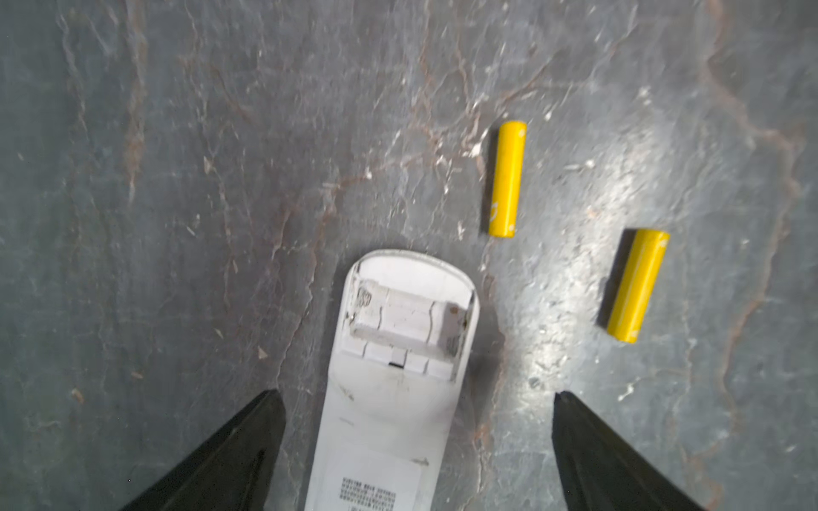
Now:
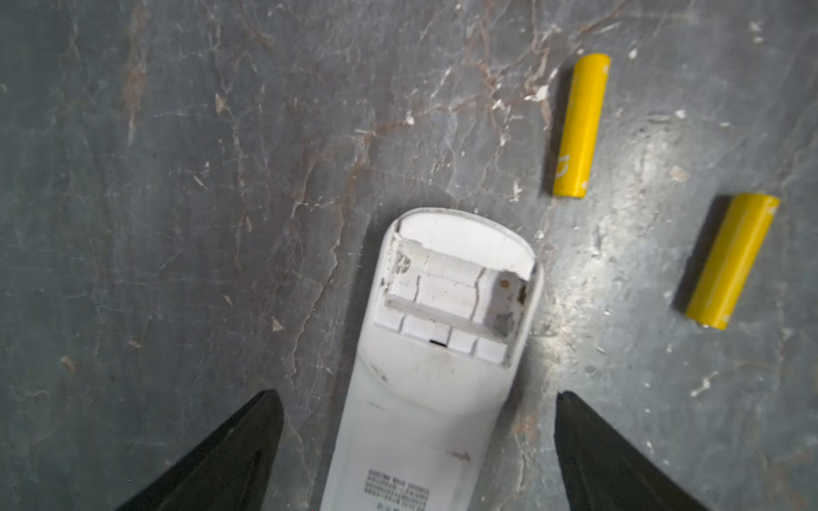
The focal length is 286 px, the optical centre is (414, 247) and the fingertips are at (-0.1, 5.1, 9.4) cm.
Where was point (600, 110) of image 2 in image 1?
[521, 165]
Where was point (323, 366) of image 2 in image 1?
[304, 388]
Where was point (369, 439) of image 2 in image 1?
[342, 451]
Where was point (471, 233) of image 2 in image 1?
[418, 272]
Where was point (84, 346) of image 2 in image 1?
[92, 379]
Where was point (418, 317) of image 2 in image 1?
[378, 343]
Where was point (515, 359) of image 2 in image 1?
[459, 376]
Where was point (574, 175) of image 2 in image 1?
[503, 219]
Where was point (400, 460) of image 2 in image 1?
[369, 468]
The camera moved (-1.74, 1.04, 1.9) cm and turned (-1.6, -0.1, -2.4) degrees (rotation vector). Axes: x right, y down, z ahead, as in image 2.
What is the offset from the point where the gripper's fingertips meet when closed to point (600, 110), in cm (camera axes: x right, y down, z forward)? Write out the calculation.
Match in image 1: (521, 165)
Lens distortion: small
With the camera's turn undone = (521, 165) rotated by (1.6, 0.1, 2.4) degrees = (526, 161)
Parallax in x = 526 - 600 = -74 px
Pixels from centre = 526 - 414 = 112 px
Depth = (focal length · move right - pixels from centre · move ahead) / parallax = (286 · (-1.74) - 112 · 1.9) / (-74) = (-497.64 - 212.8) / (-74) = -710.44 / (-74) = 9.6 cm
Right of the camera ≈ 6.3 cm
Down from the camera ≈ -4.3 cm
Offset = (right, down, depth) - fingertips = (6.3, -4.3, 9.6) - (-0.1, 5.1, 9.4) = (6.4, -9.4, 0.2) cm
Between the fingers? no
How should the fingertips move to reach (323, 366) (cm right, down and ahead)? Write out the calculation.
Match in image 1: (304, 388)
Lens distortion: small
With the camera's turn undone = (304, 388) rotated by (1.6, 0.1, 2.4) degrees = (300, 373)
Parallax in x = 300 - 323 = -23 px
Pixels from centre = 300 - 414 = -114 px
Depth = (focal length · move right - pixels from centre · move ahead) / parallax = (286 · (-1.74) - (-114) · 1.9) / (-23) = (-497.64 - (-216.6)) / (-23) = -281.04 / (-23) = 12.2 cm
Right of the camera ≈ -3.9 cm
Down from the camera ≈ 4.8 cm
Offset = (right, down, depth) - fingertips = (-3.9, 4.8, 12.2) - (-0.1, 5.1, 9.4) = (-3.8, -0.3, 2.8) cm
Between the fingers? no
